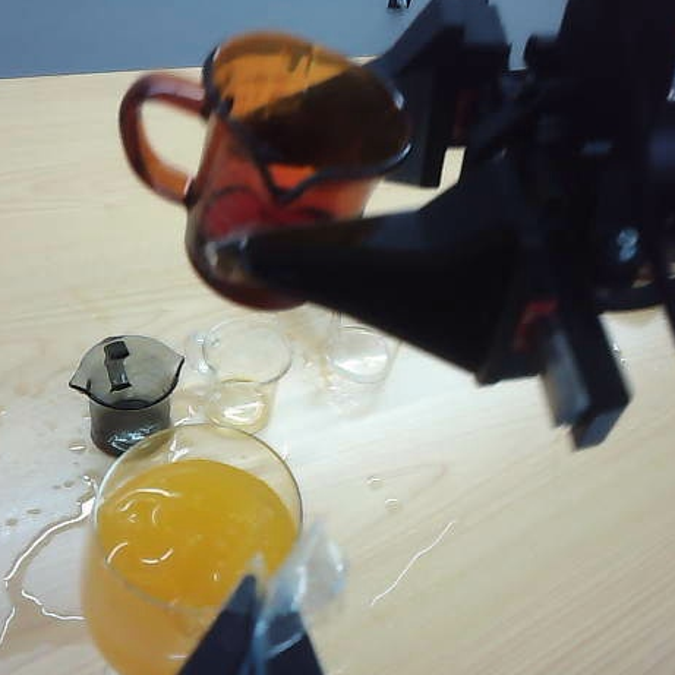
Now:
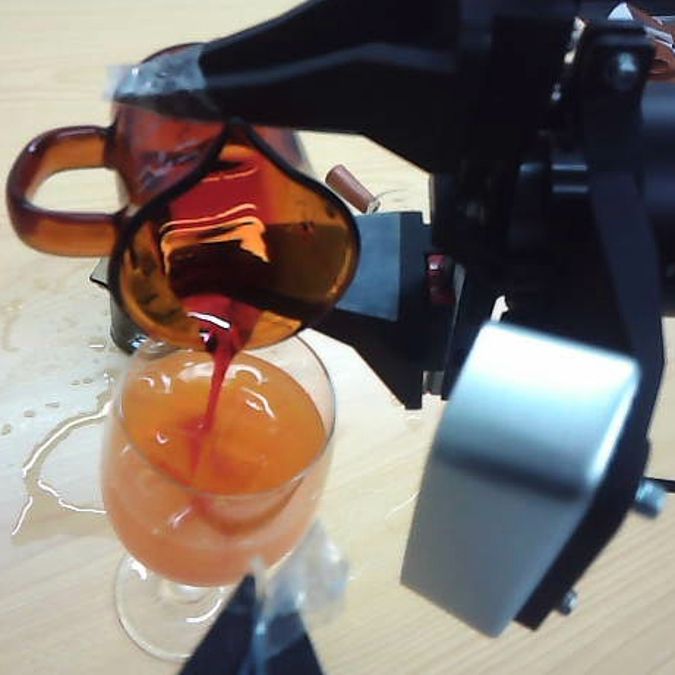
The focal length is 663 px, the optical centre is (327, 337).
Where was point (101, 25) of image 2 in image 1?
[78, 137]
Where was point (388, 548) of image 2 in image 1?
[374, 637]
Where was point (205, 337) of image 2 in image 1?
moved
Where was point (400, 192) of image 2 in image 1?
hidden
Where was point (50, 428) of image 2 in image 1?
[32, 535]
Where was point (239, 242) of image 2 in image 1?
moved
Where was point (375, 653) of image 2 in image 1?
out of view
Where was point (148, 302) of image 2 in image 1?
moved
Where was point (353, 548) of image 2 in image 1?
[339, 639]
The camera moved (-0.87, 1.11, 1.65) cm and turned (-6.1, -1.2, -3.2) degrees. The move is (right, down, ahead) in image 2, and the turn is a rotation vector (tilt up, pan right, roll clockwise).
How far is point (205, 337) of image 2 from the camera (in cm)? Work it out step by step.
Same point in image 1: it moved, so can't triangulate
Depth: about 17.6 cm
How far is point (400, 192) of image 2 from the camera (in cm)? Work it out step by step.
Same point in image 1: hidden, so can't triangulate
Depth: about 58.0 cm
